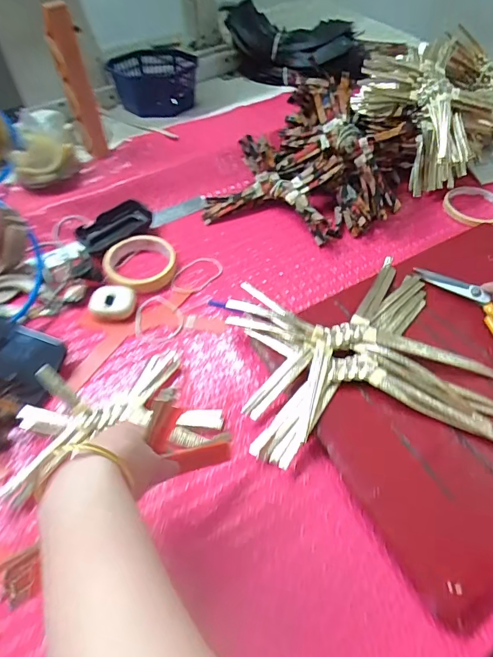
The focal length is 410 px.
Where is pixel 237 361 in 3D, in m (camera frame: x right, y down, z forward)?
(-0.010, 0.038, 0.478)

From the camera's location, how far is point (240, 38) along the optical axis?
790 mm

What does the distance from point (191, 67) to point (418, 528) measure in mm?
804

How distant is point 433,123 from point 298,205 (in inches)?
9.50

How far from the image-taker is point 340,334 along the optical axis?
1.467 ft

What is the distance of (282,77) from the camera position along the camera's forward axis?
817 millimetres

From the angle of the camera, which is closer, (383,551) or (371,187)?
(383,551)

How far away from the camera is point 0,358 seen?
0.468 metres

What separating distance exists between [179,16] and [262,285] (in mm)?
698

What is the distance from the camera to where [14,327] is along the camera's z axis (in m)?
0.476

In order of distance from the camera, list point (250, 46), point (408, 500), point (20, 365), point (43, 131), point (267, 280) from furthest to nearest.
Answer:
1. point (250, 46)
2. point (43, 131)
3. point (267, 280)
4. point (20, 365)
5. point (408, 500)

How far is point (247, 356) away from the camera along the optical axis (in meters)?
0.480

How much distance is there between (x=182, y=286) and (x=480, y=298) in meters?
0.366

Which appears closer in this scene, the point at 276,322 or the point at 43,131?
the point at 276,322

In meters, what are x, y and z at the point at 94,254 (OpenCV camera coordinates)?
(-0.211, -0.102, 0.570)

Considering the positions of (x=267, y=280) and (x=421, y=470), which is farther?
(x=267, y=280)

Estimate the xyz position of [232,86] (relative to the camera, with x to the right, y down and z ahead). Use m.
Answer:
(-0.029, -0.494, 0.839)

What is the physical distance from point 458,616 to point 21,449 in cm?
41.4

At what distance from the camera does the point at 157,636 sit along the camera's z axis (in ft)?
0.467

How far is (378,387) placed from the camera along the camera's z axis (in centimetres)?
41.9

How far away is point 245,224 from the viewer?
620 millimetres

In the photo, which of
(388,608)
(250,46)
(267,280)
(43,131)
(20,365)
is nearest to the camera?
(388,608)

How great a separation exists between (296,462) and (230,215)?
381 mm
